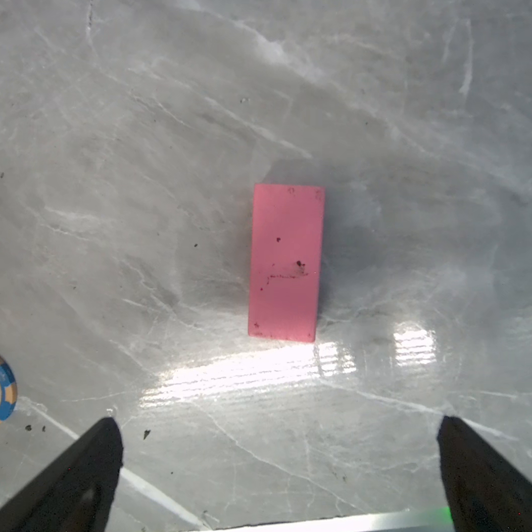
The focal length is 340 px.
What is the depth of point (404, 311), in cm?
15.0
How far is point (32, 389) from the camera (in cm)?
17.5
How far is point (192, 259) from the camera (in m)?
0.158
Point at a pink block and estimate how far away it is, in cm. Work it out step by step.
Location: (285, 262)
Edge pixels: (280, 339), (290, 185)
Span in the image = √((290 − 280)² + (339 − 185)²) = 154 px
Actual span ≈ 5.9 cm
Distance from the camera = focal length × actual span / span in the image = 340 × 5.9 / 154 = 13.0 cm
